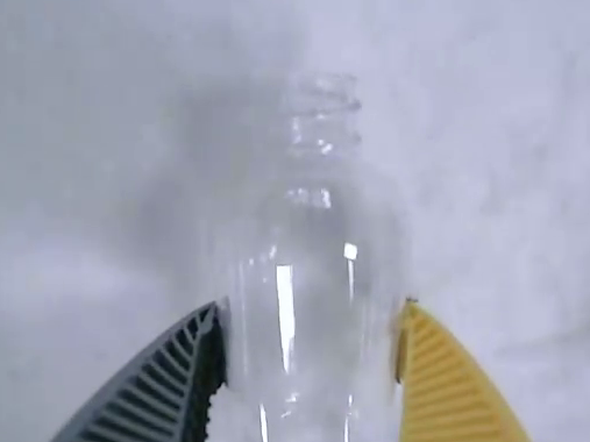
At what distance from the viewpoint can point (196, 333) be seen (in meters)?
0.116

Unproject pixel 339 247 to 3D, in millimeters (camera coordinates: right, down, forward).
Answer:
(11, 6, 126)

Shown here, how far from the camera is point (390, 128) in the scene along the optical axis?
0.411 feet

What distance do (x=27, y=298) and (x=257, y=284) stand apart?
6.1cm

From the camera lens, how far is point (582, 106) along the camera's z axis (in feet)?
0.410

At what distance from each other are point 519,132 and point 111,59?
9.6 centimetres

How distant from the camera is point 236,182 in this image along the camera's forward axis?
0.127 m

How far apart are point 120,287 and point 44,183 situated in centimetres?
3.2

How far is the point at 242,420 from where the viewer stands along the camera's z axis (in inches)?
5.45

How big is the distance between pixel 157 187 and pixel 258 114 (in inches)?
1.20

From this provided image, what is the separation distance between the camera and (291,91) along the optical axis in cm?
12.2

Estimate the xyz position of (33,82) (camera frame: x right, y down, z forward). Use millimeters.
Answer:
(-60, -32, 120)

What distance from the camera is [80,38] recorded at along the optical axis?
0.387 feet

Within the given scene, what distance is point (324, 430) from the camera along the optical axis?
0.457ft

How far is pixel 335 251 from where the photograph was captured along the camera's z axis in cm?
12.7

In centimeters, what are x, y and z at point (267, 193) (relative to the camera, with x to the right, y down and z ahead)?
(-0.7, -0.6, 12.4)

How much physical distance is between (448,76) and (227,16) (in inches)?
2.04

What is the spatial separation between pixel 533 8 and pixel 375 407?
10.4 cm

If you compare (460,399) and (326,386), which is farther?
(326,386)

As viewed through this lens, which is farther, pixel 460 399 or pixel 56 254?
pixel 56 254
